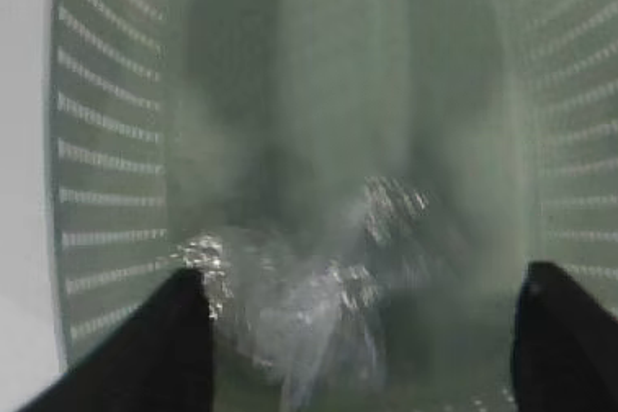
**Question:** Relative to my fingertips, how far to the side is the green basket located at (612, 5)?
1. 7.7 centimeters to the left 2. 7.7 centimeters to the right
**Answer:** 2

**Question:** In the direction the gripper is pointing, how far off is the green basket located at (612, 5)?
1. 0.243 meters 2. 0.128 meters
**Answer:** 2

